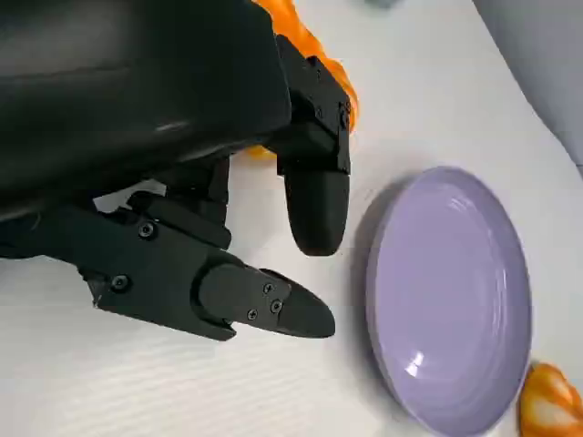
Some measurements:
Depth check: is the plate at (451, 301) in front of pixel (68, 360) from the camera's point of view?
no

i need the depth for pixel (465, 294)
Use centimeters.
29.6 cm

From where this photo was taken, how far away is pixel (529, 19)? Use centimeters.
39.3 cm

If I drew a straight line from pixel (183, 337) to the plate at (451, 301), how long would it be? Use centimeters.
21.1 cm

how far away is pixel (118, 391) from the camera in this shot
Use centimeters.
15.6 cm

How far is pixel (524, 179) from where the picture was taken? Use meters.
0.388 m

